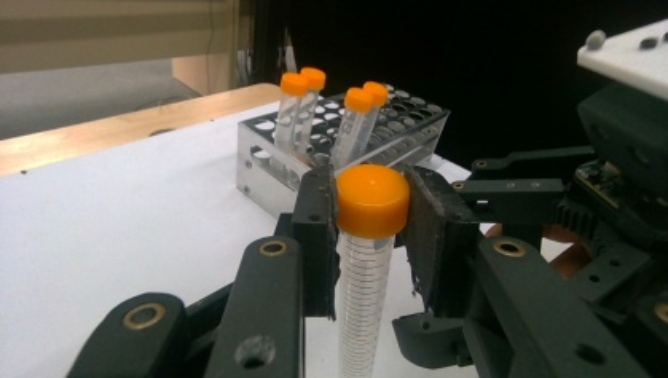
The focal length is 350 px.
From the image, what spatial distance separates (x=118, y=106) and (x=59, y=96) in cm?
28.8

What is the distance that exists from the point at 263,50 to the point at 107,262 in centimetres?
132.1

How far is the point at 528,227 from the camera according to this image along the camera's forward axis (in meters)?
0.170

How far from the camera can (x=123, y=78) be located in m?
2.050

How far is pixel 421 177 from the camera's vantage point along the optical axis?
0.095m

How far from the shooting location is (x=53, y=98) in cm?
172.8

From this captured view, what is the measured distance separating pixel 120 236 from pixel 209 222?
6.9cm

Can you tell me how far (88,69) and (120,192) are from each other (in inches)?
89.81

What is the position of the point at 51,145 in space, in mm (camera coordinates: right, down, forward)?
(-312, -48, 379)

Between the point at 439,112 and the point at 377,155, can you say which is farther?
the point at 439,112

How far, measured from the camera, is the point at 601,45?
135mm

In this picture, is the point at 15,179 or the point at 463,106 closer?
the point at 15,179

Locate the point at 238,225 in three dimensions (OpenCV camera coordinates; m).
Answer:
(-0.085, 0.033, 0.309)

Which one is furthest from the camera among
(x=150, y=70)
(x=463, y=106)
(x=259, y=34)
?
(x=150, y=70)

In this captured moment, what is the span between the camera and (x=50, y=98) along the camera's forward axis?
5.656ft

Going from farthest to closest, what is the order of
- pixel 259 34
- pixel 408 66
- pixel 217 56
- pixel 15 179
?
pixel 217 56 > pixel 259 34 > pixel 408 66 > pixel 15 179

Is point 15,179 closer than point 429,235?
No

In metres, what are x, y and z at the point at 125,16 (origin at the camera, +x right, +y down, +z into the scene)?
(-0.798, -0.659, 1.311)

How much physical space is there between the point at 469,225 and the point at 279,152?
229 millimetres

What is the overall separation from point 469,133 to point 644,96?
972 millimetres

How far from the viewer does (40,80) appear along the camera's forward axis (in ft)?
6.040

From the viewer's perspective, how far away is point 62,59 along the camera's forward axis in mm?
1237

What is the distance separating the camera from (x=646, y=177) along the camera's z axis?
0.435 ft
